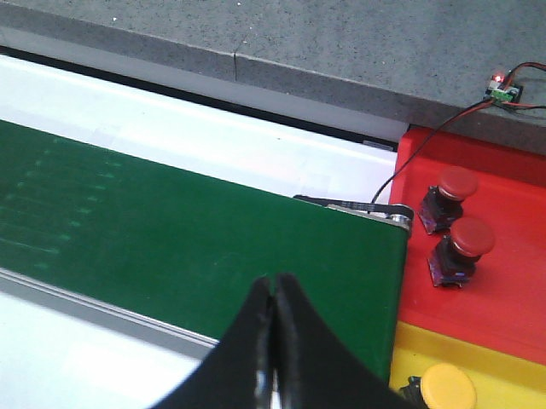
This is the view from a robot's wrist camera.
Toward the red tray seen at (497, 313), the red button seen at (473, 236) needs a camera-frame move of 4.0 cm right, 7.7 cm down and 3.5 cm forward.
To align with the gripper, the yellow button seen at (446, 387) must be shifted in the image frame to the left.
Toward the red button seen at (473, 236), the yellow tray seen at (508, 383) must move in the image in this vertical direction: up.
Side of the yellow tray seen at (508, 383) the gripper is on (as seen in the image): left
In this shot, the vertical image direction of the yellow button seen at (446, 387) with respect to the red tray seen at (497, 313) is down.
